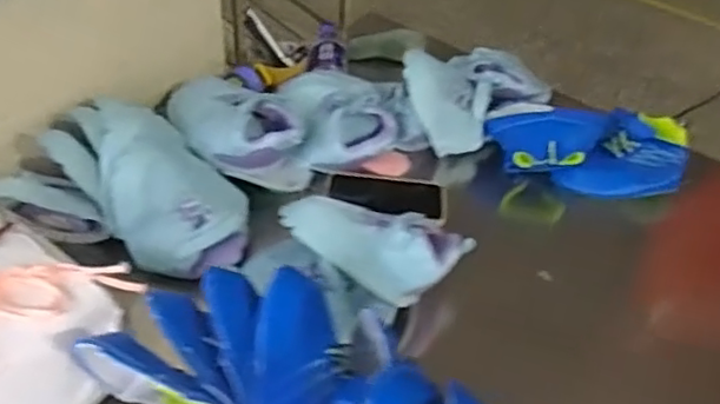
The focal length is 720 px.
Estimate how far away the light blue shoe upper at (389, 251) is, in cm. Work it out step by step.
Edges: (285, 205), (443, 279)
Physical size ≈ 19.9 cm
Size in pixels = √((443 − 285)² + (279 − 205)²) = 174 px
Distance from the camera = focal length × physical size ÷ size in pixels = 720 × 19.9 ÷ 174 = 82.3 cm
